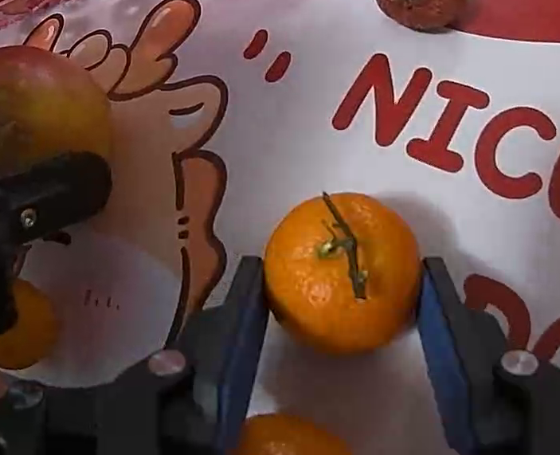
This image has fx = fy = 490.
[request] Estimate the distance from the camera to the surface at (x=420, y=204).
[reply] 138 mm from the camera.
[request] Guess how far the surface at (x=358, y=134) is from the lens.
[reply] I'd say 150 mm.
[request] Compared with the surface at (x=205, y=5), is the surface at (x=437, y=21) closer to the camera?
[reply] yes
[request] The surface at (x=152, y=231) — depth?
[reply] Its depth is about 159 mm.
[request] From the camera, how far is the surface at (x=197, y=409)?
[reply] Its depth is about 80 mm.
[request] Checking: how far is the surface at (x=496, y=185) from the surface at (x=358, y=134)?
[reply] Roughly 46 mm.
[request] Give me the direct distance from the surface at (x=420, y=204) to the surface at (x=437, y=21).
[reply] I get 62 mm.
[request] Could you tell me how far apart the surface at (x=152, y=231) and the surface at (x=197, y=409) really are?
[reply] Best guess: 89 mm.
